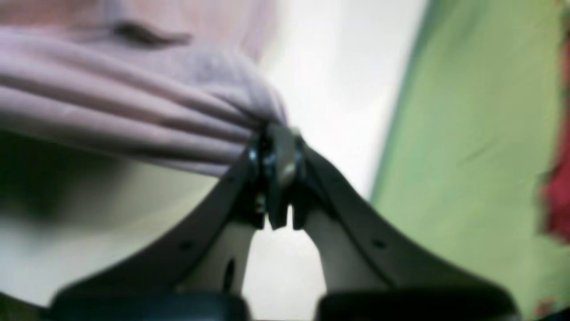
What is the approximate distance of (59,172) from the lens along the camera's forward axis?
0.164 metres

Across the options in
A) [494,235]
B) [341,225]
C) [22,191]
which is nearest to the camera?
[341,225]

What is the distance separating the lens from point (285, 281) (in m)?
0.237

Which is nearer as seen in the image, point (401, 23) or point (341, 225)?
point (341, 225)

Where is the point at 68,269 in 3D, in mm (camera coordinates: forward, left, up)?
(170, 154, -77)

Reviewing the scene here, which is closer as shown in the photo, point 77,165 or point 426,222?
point 77,165

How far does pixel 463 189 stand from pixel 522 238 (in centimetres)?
18.3

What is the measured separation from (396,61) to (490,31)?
18.1 cm

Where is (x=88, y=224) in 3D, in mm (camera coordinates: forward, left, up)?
(173, 140, -45)

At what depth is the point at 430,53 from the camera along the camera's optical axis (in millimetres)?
282

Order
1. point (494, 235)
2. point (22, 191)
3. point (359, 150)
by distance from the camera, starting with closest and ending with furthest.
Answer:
point (22, 191) < point (359, 150) < point (494, 235)

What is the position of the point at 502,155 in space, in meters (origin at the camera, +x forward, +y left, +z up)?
(0.355, -0.319, 0.008)

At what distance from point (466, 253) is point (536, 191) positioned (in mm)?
192

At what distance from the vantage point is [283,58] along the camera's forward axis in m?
0.219

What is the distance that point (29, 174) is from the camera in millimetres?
158

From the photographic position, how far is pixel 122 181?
7.03 inches

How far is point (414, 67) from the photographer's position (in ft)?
0.902

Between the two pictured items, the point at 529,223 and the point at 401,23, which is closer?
the point at 401,23

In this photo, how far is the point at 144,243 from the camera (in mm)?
187

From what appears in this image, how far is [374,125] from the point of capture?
26.3cm

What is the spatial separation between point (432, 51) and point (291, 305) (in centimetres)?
31.8

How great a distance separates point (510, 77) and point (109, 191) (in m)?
0.508

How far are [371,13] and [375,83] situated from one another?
0.068 metres
